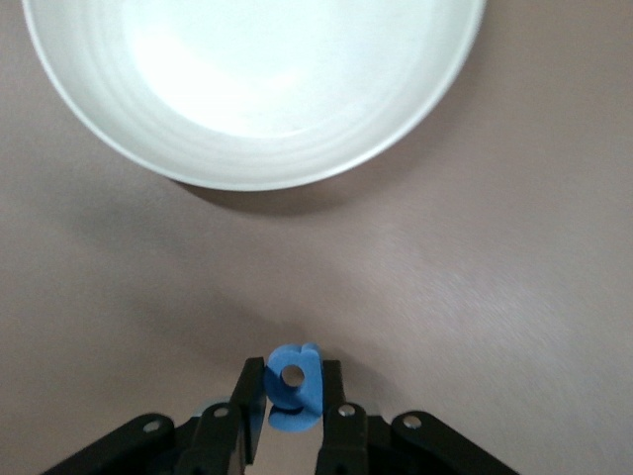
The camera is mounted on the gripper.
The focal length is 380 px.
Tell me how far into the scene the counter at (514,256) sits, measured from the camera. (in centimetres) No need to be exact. 18 centimetres
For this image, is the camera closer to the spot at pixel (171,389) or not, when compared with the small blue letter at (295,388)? no
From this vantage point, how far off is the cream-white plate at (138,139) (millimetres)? 170 millimetres
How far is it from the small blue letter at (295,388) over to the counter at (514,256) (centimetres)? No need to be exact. 12 centimetres
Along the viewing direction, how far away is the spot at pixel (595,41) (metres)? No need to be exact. 0.18 metres
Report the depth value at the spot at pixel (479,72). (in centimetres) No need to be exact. 18 centimetres
